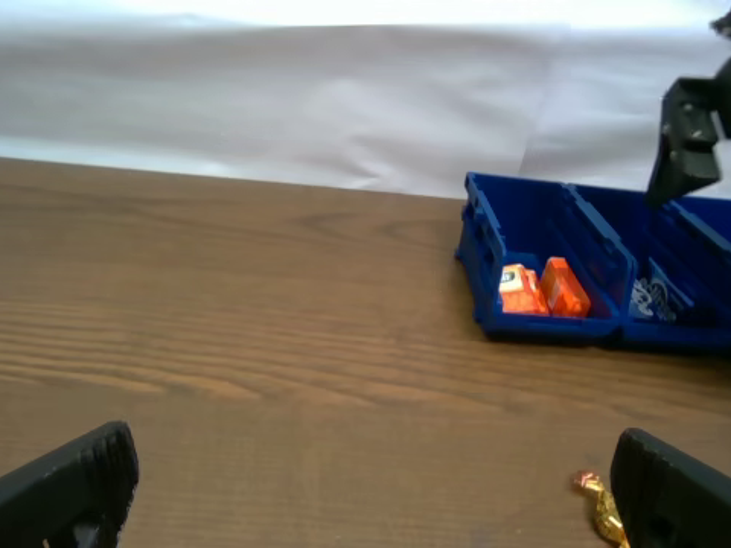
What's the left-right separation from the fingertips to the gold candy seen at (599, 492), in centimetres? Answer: 12.5 cm right.
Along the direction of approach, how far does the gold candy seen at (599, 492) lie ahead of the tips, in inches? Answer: 5.2 in.
